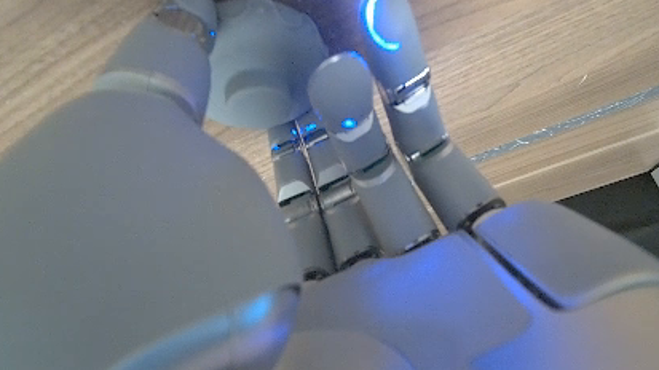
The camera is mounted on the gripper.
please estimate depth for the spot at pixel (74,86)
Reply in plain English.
The spot at pixel (74,86) lies at roughly 15.0cm from the camera.

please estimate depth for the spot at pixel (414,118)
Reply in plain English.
The spot at pixel (414,118) lies at roughly 11.1cm from the camera.

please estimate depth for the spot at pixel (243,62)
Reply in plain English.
The spot at pixel (243,62) lies at roughly 13.0cm from the camera.

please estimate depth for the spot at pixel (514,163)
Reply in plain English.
The spot at pixel (514,163) lies at roughly 32.2cm from the camera.

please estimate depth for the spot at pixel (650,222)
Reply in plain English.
The spot at pixel (650,222) lies at roughly 45.0cm from the camera.

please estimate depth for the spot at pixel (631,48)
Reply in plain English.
The spot at pixel (631,48) lies at roughly 20.2cm from the camera.

